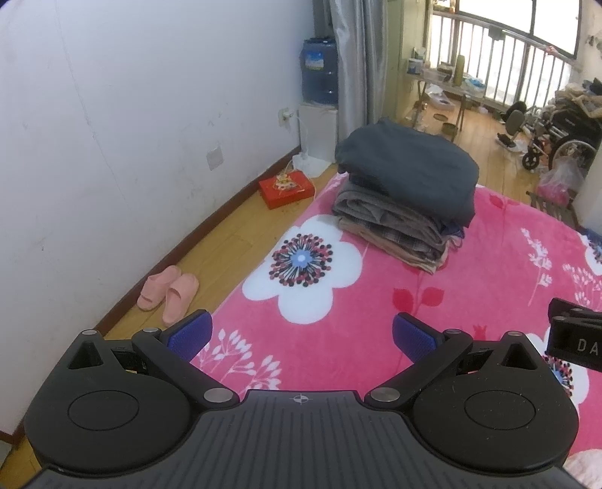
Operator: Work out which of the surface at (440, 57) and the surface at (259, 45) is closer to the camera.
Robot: The surface at (259, 45).
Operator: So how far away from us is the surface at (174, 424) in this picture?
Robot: 0.047 m.
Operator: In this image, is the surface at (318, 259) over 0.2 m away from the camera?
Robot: Yep.
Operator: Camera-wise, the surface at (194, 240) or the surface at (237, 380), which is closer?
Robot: The surface at (237, 380).
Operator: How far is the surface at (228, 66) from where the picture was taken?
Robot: 0.965 m.
